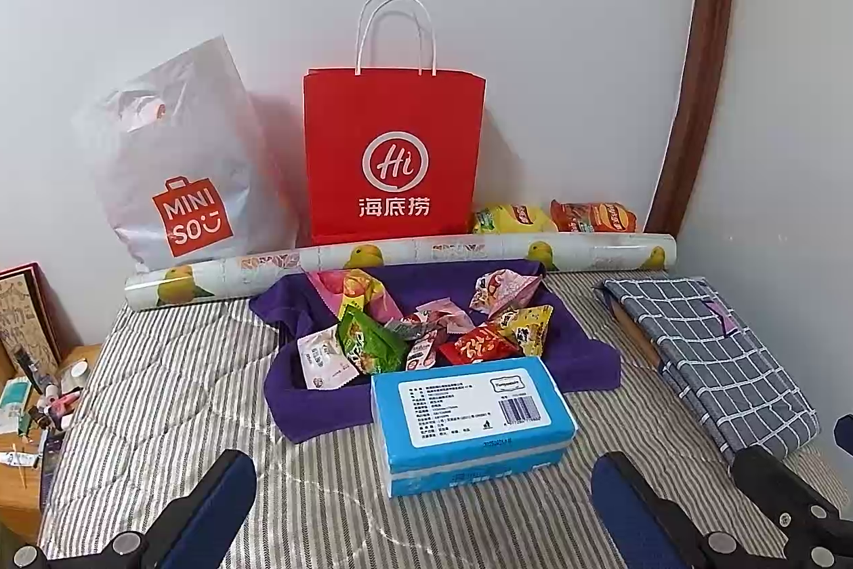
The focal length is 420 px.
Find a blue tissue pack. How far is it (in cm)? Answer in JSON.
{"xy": [459, 424], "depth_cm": 31.6}
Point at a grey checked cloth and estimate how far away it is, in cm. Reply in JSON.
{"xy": [744, 399], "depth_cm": 40.2}
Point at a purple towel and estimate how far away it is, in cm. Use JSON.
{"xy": [579, 363], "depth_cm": 41.6}
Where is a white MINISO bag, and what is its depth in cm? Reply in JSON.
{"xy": [184, 176], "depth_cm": 41.3}
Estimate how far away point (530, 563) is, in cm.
28.4
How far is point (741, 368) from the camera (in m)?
0.45
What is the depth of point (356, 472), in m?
0.34
